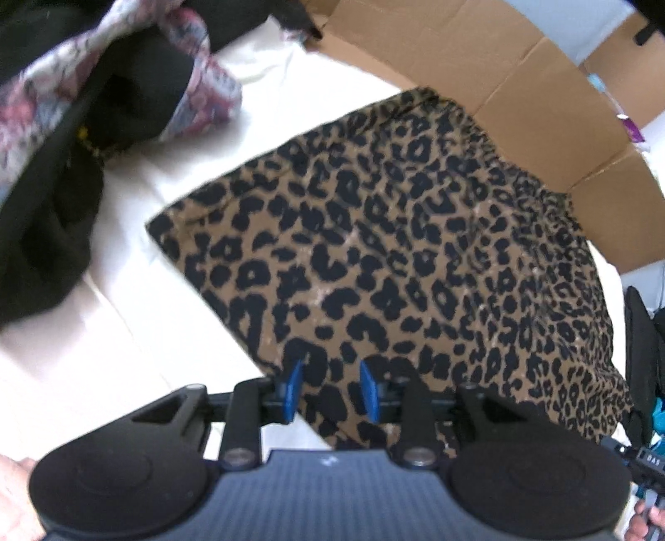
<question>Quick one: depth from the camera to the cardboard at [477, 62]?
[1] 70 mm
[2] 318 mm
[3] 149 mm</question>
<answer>[2] 318 mm</answer>
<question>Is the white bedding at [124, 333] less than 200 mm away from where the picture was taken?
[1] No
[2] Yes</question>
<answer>[2] Yes</answer>
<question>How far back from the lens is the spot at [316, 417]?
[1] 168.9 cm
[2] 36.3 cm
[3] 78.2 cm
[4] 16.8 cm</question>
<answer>[4] 16.8 cm</answer>
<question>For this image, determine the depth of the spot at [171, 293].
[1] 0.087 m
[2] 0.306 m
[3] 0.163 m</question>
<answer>[3] 0.163 m</answer>
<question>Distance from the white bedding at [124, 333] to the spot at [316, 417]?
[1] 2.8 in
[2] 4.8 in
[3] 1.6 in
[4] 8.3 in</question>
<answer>[2] 4.8 in</answer>
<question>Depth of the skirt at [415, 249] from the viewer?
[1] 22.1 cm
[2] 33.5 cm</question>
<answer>[1] 22.1 cm</answer>
